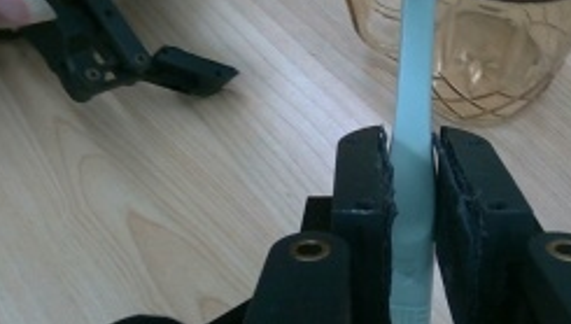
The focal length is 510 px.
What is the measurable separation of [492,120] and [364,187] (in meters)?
0.178

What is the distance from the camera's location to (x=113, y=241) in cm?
25.4

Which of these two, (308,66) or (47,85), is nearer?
(308,66)

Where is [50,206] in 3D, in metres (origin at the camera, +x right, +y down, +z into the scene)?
(-0.112, 0.021, 0.268)

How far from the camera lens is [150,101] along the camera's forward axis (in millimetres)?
279

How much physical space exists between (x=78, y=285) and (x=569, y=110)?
0.245 meters

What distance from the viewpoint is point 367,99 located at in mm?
254

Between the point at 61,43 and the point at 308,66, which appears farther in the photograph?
the point at 308,66

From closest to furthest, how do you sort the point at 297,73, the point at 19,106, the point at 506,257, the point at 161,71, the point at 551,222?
the point at 506,257
the point at 551,222
the point at 161,71
the point at 297,73
the point at 19,106

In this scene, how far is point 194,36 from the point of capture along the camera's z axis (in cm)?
29.0

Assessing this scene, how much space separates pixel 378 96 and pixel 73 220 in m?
0.159

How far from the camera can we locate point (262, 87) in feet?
0.883

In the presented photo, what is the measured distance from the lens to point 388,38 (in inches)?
10.41

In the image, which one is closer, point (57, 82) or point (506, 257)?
point (506, 257)

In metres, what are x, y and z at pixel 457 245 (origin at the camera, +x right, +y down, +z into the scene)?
(0.029, 0.014, 0.081)

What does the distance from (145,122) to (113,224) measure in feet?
0.177

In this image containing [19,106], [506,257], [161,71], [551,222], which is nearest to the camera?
[506,257]

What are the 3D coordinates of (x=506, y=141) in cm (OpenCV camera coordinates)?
(10.6, -1.0, 23.0)

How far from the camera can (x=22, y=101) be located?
0.967 feet

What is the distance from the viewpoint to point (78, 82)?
227mm

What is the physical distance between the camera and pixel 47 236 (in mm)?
262

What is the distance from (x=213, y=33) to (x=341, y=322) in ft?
0.822

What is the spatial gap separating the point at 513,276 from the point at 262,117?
199 mm
